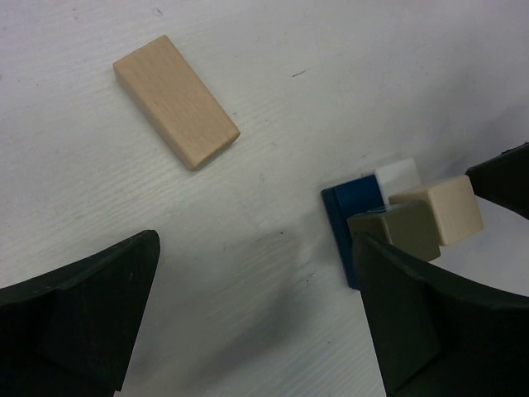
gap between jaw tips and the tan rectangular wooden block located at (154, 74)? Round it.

Distance is 9 cm.

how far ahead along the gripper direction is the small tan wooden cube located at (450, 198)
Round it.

3 cm along the approach axis.

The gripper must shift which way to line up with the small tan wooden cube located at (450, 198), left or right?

right

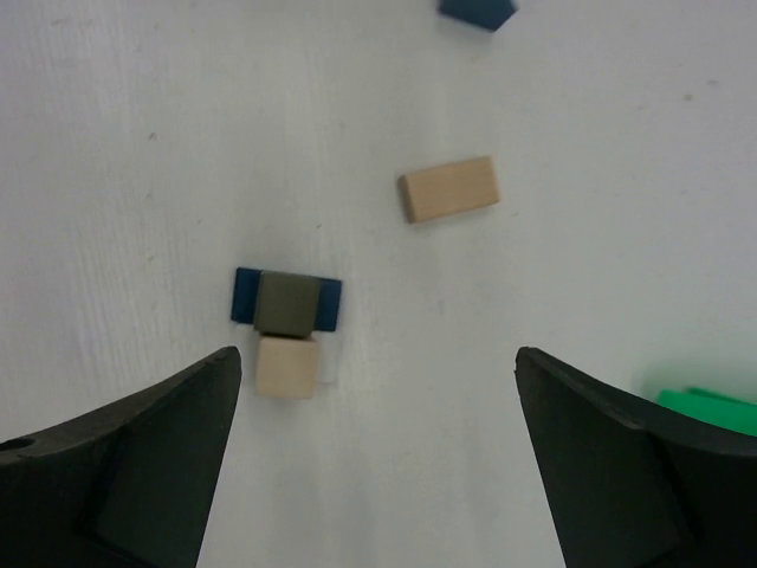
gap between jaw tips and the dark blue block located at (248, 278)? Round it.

Distance is 13 cm.

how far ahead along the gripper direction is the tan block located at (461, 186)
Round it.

15 cm along the approach axis.

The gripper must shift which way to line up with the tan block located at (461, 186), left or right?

right

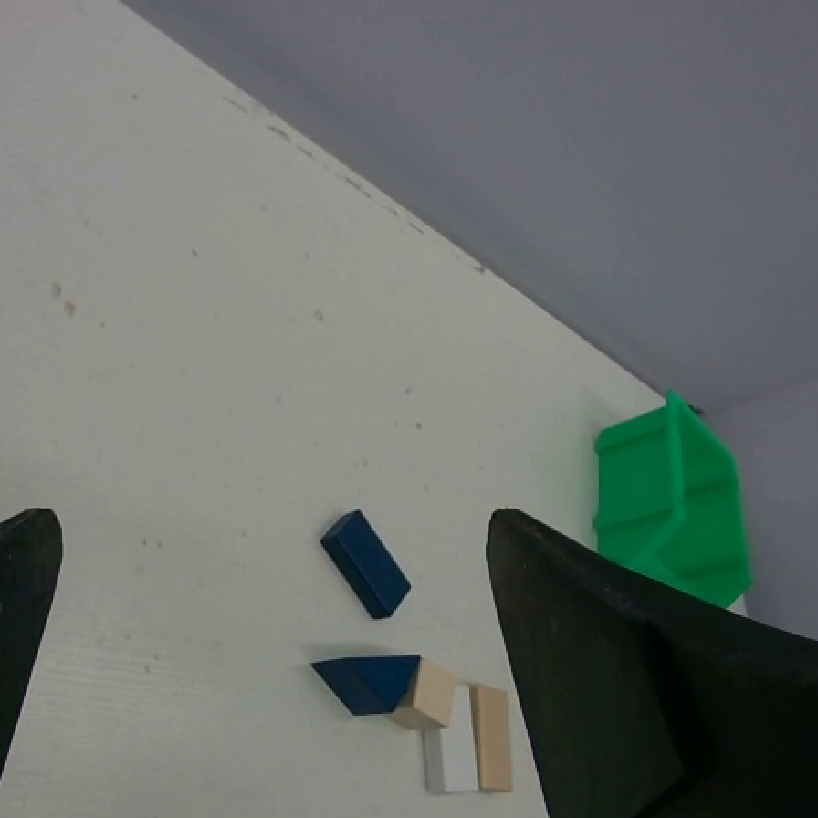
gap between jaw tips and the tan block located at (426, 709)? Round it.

Distance is 27 cm.

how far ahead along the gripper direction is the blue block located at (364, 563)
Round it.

14 cm along the approach axis.

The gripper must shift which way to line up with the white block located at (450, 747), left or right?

right

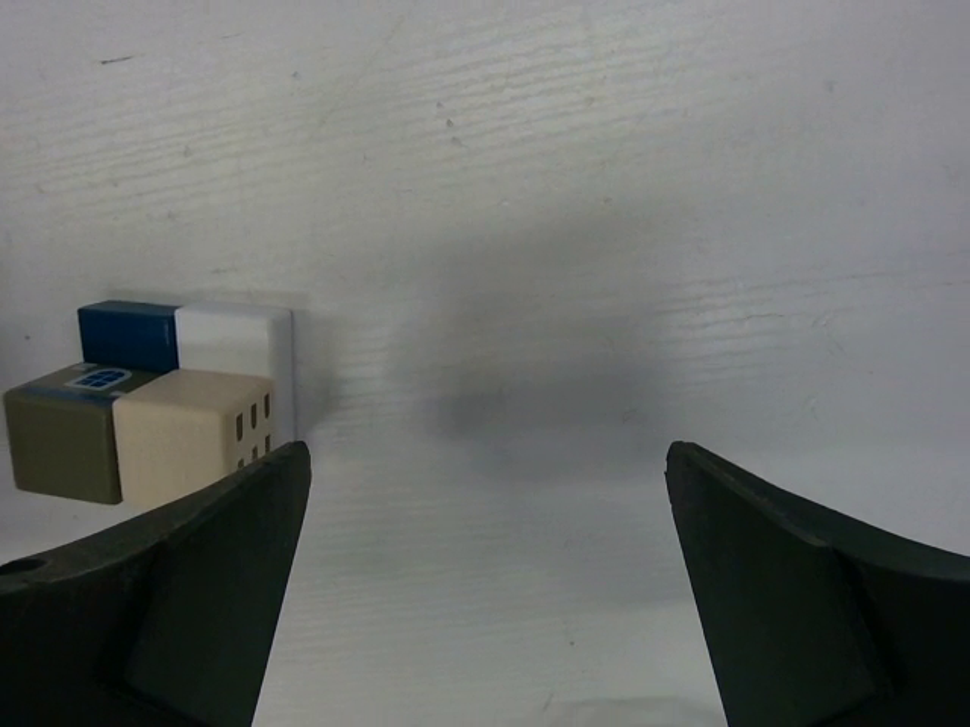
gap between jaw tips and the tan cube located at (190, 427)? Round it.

Distance is 8 cm.

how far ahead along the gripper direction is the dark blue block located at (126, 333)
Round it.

4 cm along the approach axis.

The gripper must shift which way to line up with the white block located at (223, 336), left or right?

left

